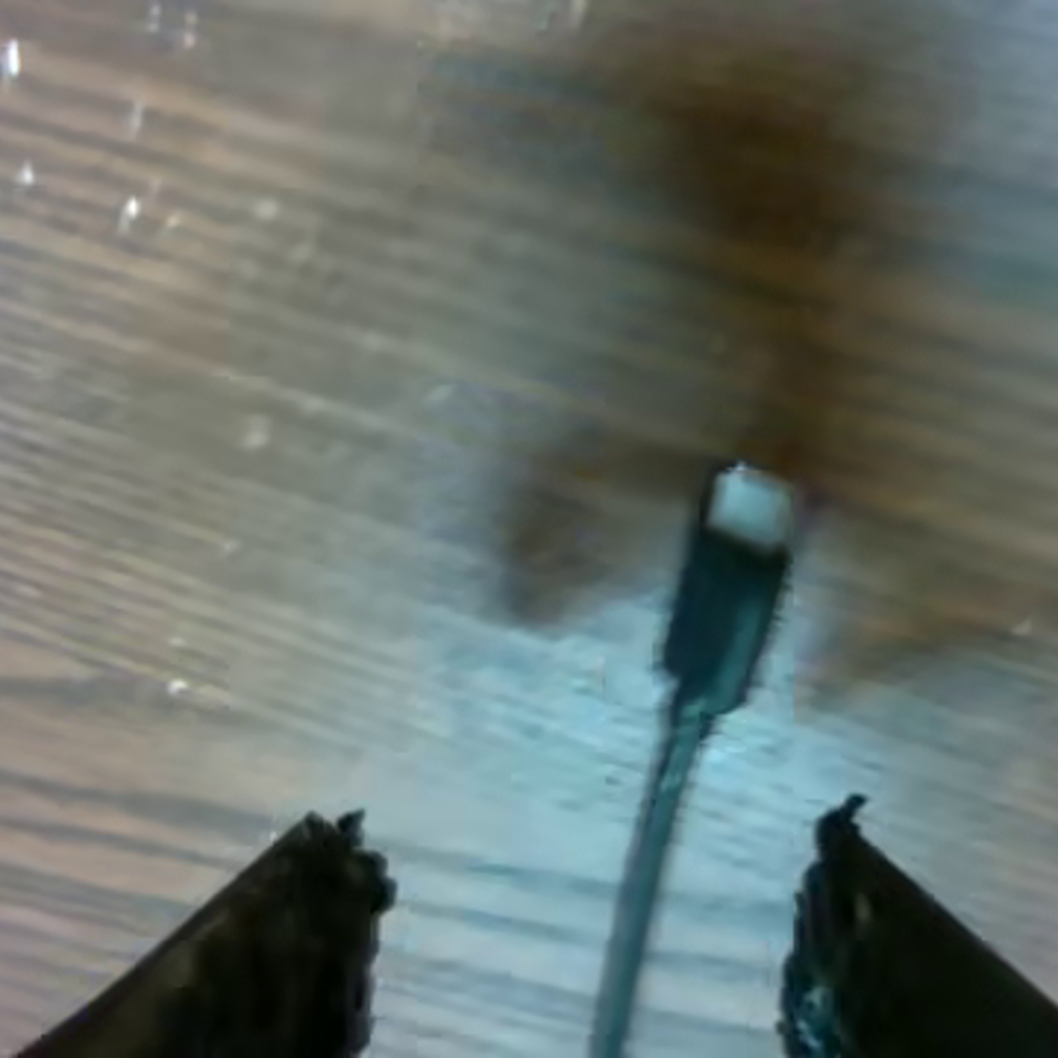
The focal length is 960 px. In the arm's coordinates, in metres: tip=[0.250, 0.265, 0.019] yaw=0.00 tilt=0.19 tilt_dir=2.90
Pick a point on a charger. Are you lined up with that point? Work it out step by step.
Charger: at (718, 603)
Spot straight below the gripper: (640, 712)
Gap right in the image ≈ 0.009 m
Gap up in the image ≈ 0.019 m
Image right, in the arm's axes = (cos(yaw), sin(yaw)) = (cos(0.00), sin(0.00)) = (1.000, 0.000)
Image up, in the arm's axes = (-sin(yaw), cos(yaw)) = (0.000, 1.000)
Move = gap right × image right + gap up × image up = 0.009 × (1.000, 0.000) + 0.019 × (0.000, 1.000) = (0.009, 0.019) m
Target = tip + move = (0.250, 0.265) + (0.009, 0.019) = (0.259, 0.284) m
Distance to move = √(0.009² + 0.019²) = 0.021 m
Lined up (within 0.02 m)? 0.021 ≥ 0.02, so no
